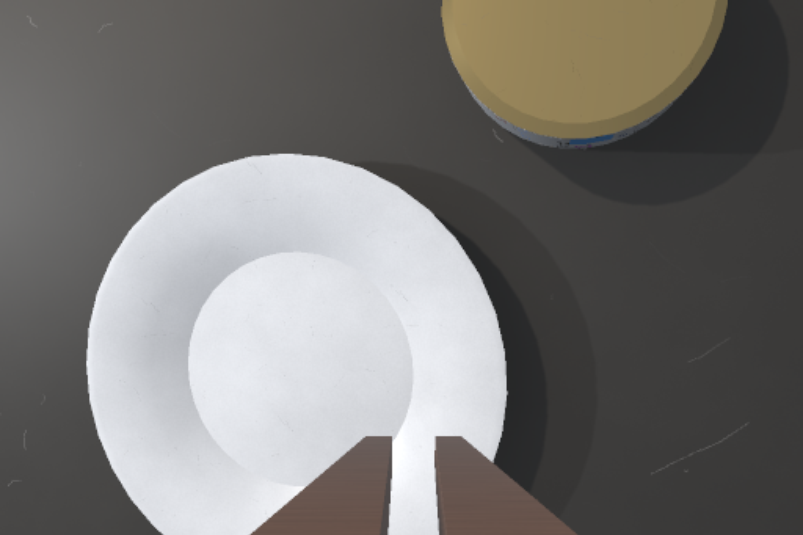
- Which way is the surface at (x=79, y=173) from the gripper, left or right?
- Left.
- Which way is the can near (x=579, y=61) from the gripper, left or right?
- Right.
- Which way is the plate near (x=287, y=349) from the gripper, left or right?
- Left.
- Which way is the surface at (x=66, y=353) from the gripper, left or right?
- Left.
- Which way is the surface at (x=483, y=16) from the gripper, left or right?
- Right.
